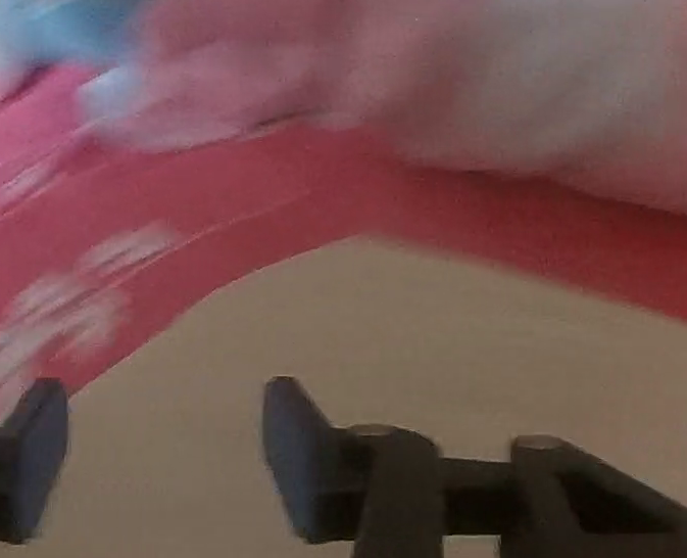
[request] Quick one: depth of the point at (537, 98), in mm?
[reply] Approximately 287 millimetres.
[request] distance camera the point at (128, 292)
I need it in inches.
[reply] Approximately 14.2 inches.
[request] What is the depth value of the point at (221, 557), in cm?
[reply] Approximately 21.5 centimetres.
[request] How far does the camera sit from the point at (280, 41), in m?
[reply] Approximately 0.397 metres.
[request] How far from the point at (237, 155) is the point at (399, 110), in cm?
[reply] Approximately 13.4 centimetres.
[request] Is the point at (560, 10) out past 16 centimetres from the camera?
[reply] Yes.
